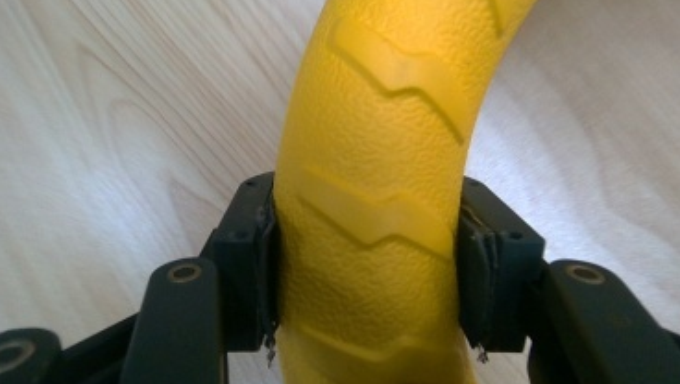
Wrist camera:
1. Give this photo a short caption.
Gripper holding a curved yellow object
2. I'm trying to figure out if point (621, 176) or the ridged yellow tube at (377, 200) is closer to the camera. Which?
the ridged yellow tube at (377, 200)
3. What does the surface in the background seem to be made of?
Pale wood or wood-effect laminate
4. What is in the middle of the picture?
It is a curved yellow tube-like object with a textured surface and raised zigzag ridges.
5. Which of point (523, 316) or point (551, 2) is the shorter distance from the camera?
point (523, 316)
